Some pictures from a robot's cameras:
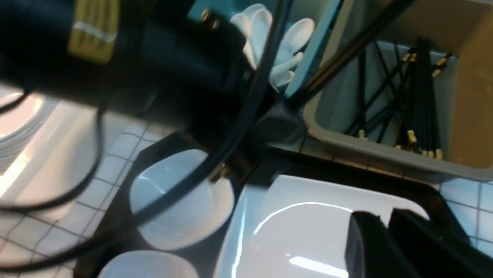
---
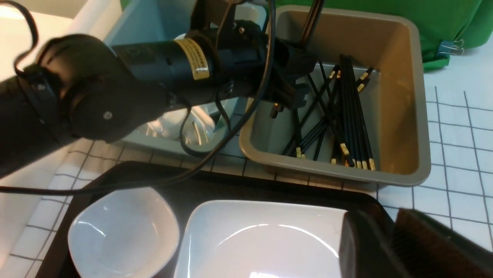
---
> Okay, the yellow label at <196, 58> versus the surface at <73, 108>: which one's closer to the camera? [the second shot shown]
surface at <73, 108>
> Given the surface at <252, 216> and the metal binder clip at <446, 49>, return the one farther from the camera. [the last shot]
metal binder clip at <446, 49>
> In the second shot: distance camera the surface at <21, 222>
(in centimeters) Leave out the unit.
46.2
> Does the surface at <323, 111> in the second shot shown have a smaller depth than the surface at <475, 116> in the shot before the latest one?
no
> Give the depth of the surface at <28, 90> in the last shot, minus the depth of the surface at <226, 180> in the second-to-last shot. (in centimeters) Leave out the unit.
-23.1
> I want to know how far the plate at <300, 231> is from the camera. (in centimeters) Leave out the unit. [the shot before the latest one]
44.0
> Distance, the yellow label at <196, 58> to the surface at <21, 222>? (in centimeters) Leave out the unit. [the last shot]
35.8
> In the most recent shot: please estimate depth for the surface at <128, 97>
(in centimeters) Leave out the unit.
25.0
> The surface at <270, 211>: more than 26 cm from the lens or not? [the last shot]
yes
